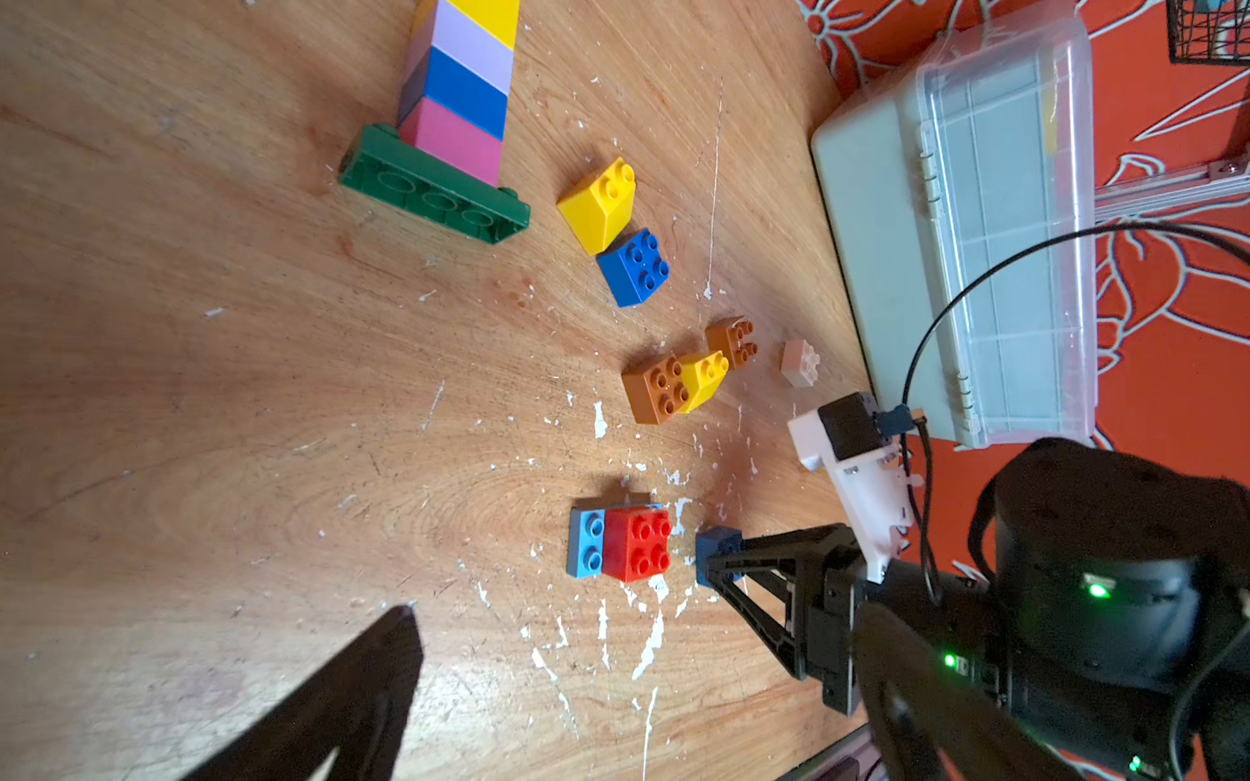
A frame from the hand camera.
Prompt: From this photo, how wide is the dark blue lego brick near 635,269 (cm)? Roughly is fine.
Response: 4cm

